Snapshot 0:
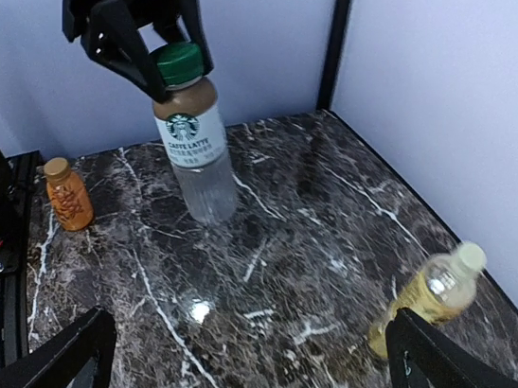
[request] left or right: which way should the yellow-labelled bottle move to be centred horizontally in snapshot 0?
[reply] Left.
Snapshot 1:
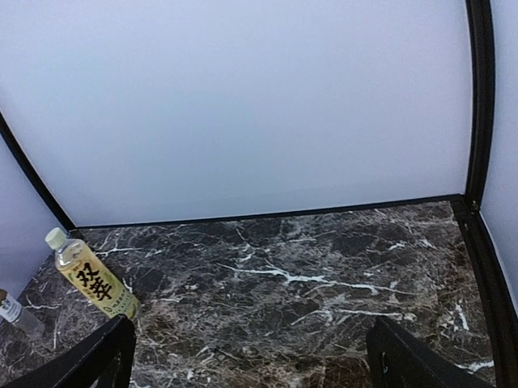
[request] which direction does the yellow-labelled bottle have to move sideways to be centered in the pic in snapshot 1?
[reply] Right.
